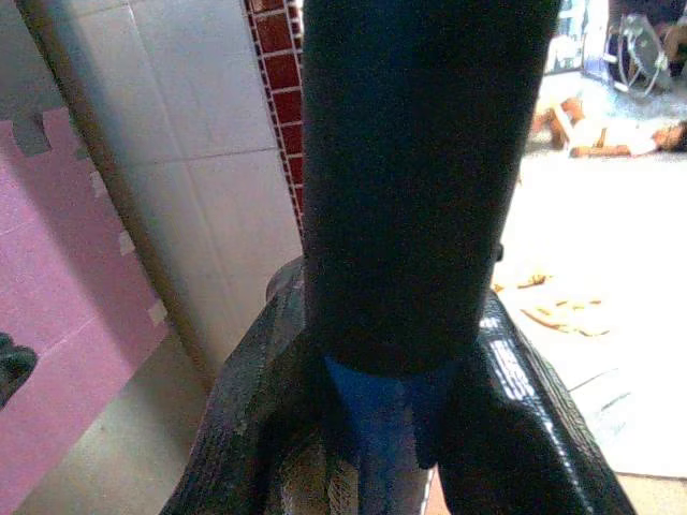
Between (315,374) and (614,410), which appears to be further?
(614,410)

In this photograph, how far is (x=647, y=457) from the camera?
2.902 ft

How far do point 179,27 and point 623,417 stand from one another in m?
1.147

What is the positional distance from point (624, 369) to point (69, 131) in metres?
1.261

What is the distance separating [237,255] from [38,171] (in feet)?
1.084

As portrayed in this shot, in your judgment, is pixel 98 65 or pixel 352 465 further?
pixel 98 65

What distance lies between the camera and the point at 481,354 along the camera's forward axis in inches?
2.43

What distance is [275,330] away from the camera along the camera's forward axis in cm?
6.6

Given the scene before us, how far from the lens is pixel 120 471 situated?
0.665 m

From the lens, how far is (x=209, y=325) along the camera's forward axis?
0.922m

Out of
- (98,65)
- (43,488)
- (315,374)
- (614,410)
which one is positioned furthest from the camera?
(614,410)

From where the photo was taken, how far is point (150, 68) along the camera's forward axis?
26.94 inches

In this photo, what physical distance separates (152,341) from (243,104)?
42.9 cm

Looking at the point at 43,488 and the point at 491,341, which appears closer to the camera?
the point at 491,341

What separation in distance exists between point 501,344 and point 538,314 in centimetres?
134.1

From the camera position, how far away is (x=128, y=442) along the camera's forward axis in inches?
27.00

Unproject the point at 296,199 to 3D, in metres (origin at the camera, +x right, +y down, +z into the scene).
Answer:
(-0.078, -0.084, 0.711)

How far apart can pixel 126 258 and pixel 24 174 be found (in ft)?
0.651

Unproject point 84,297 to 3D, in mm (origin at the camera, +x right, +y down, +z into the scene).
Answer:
(-375, 68, 628)

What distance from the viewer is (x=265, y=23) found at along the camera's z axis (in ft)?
1.960

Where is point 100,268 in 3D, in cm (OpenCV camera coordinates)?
(-37.2, 2.8, 66.5)

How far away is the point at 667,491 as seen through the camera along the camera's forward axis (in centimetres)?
82.7

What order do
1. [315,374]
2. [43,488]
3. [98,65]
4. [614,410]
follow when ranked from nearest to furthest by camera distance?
[315,374] → [43,488] → [98,65] → [614,410]
